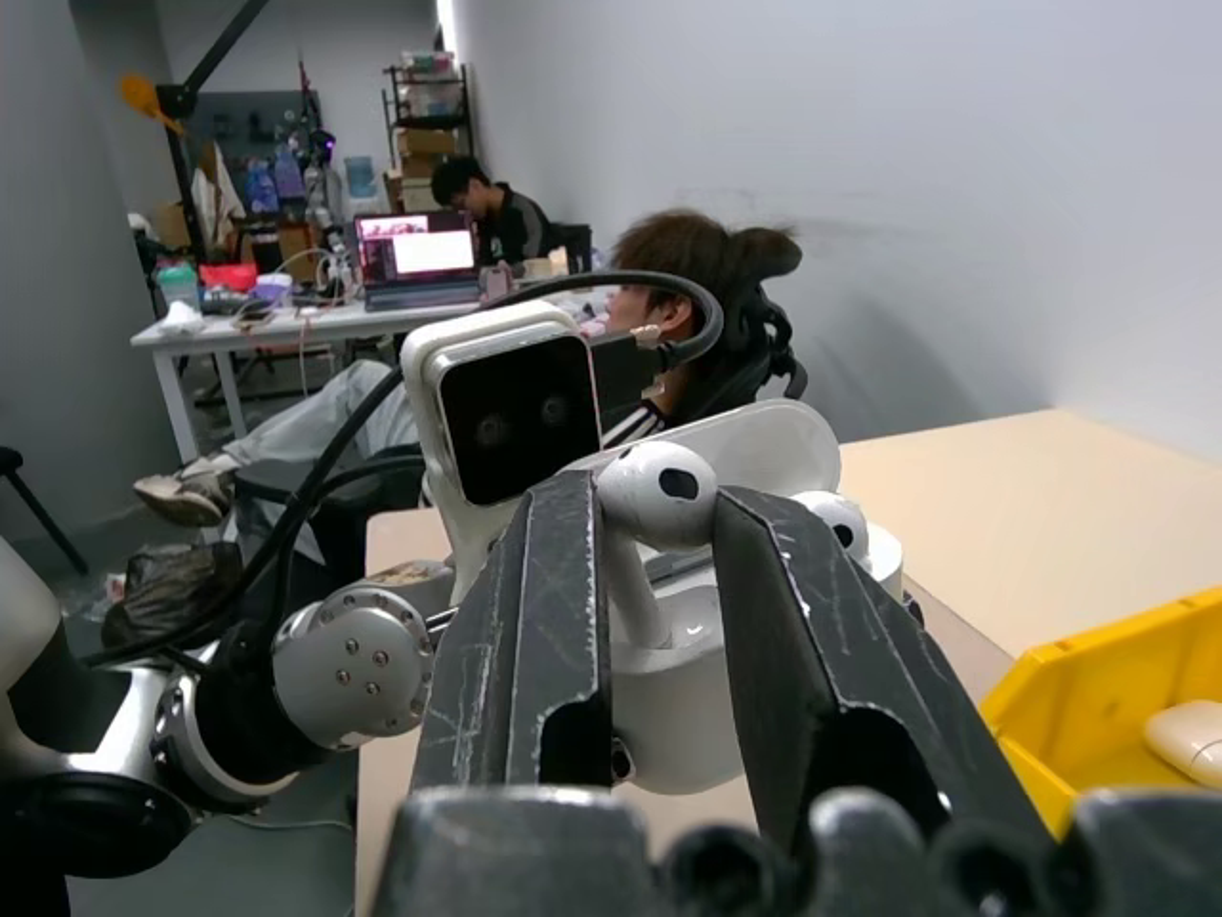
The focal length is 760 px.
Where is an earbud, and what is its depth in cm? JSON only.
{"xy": [659, 488], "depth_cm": 9.9}
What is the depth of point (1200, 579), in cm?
53.3
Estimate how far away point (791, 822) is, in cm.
6.6
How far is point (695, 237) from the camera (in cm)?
104.8
